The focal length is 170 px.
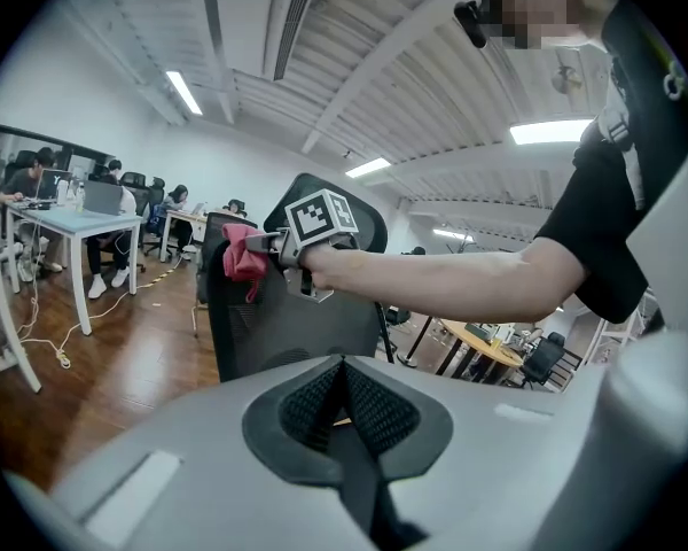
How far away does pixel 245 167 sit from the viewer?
279.1 centimetres

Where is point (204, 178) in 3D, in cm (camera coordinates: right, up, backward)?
(-265.8, 186.3, -249.5)

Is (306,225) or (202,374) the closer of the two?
(306,225)

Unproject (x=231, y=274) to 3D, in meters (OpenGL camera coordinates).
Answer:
(-0.203, 0.001, -0.278)

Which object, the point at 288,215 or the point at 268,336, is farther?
the point at 268,336

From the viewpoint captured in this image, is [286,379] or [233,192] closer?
[286,379]

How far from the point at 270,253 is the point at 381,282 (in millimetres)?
180

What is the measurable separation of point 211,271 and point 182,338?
127.9 centimetres

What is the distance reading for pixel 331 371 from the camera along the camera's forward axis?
0.093 m

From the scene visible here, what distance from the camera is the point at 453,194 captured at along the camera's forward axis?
3202 mm

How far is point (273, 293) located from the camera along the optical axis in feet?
1.123

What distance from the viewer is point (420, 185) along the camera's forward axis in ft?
11.440

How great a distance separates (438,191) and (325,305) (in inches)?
163.18

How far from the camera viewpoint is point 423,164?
2.437 meters

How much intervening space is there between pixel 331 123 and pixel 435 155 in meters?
1.773

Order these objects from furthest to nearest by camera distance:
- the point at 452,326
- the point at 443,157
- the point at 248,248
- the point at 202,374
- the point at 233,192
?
1. the point at 233,192
2. the point at 443,157
3. the point at 452,326
4. the point at 202,374
5. the point at 248,248

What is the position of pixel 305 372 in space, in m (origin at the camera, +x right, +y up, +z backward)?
(-0.020, -0.052, -0.084)

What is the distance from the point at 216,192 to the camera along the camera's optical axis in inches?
105.52

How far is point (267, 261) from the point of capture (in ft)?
0.982

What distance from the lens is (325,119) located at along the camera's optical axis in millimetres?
2027

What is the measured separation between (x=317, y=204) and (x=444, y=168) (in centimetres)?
285.5

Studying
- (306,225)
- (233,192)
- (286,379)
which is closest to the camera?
(286,379)

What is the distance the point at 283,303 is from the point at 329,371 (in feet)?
0.953
